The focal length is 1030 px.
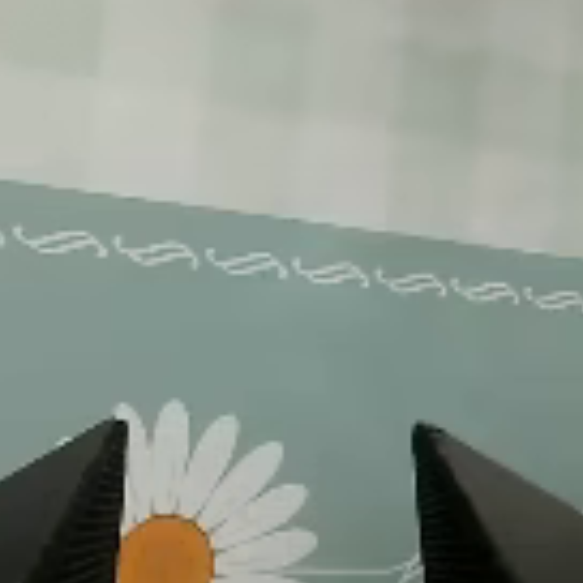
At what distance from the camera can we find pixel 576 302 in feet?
1.430

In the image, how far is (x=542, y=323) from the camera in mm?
430

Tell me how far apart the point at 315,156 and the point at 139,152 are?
6.8cm

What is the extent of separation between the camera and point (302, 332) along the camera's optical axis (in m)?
0.390

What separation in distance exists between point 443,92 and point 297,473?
0.161m

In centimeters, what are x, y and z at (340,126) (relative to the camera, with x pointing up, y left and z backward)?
(6.3, -1.9, -39.5)

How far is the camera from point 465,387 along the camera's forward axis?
0.416 metres

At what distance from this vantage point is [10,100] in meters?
0.350

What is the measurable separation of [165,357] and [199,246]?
0.042 m

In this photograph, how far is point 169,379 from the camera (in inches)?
14.56

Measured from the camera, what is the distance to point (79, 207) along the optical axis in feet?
1.177

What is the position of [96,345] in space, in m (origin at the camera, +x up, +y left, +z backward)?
(-0.019, 0.068, -0.361)

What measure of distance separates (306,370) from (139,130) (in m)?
0.108

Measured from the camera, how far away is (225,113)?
14.89 inches

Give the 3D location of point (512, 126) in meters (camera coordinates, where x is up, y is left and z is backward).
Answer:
(0.068, -0.090, -0.423)

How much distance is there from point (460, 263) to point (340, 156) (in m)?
0.067

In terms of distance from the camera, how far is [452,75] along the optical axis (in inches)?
16.24

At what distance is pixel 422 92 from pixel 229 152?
8.5cm
